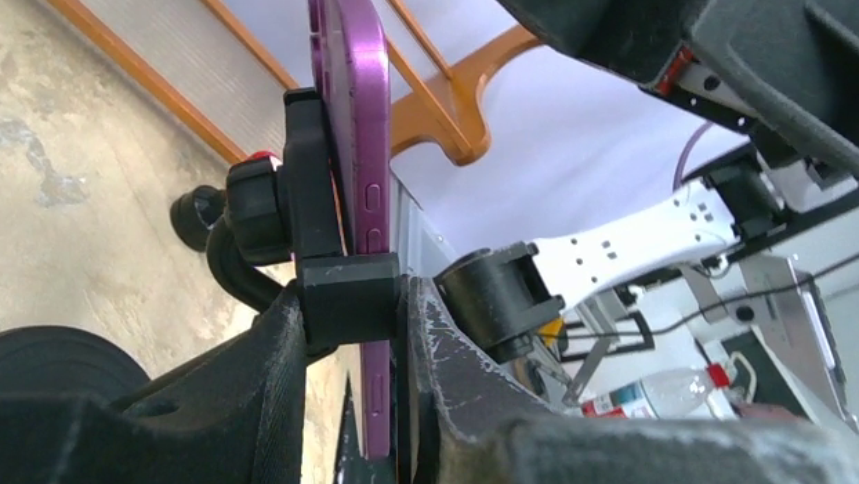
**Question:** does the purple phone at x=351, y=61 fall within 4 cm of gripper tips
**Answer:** No.

